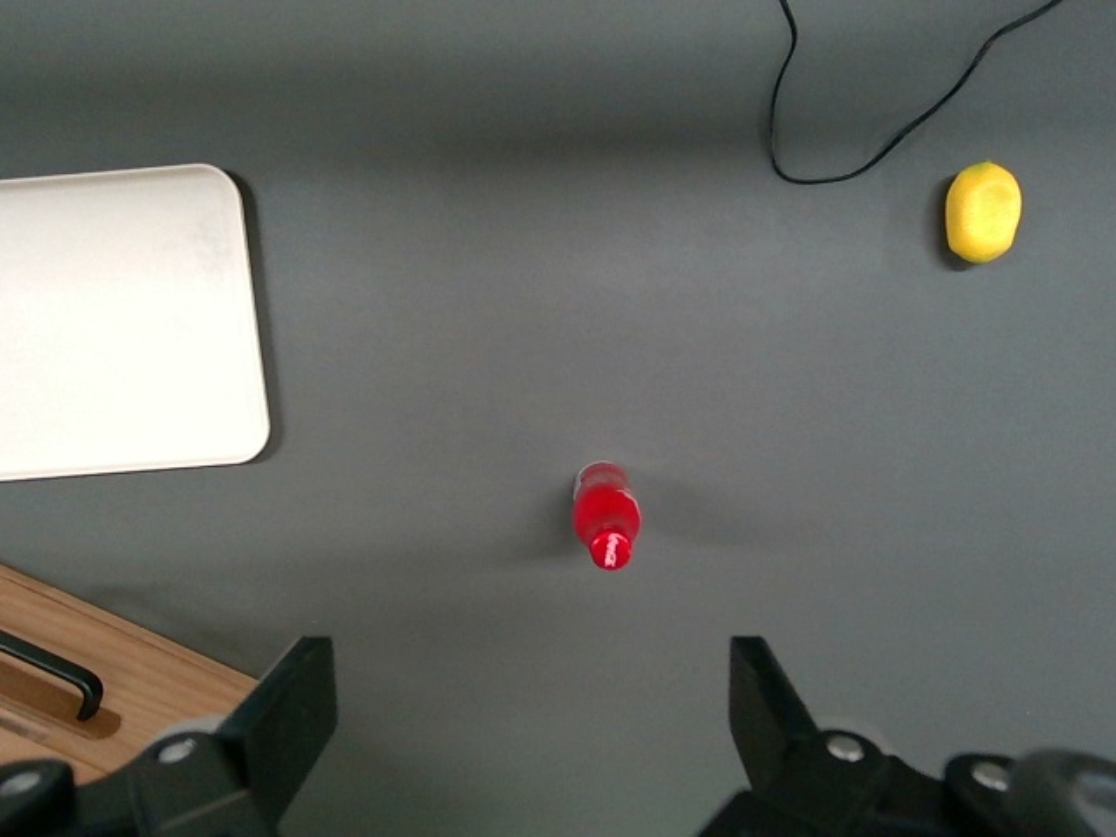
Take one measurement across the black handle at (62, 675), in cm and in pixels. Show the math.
True size ≈ 8.5 cm
Edges: (18, 636), (98, 707)
Apparent size = sqrt((98 - 18)^2 + (707 - 636)^2) = 107 px
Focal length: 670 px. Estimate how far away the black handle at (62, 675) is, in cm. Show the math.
Distance = focal length * true size / apparent size = 670 * 8.5 / 107 = 53.2 cm
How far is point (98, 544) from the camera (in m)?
0.64
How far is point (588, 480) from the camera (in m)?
0.57
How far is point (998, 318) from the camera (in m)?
0.60
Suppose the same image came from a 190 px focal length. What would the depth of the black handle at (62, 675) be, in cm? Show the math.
Distance = focal length * true size / apparent size = 190 * 8.5 / 107 = 15.1 cm
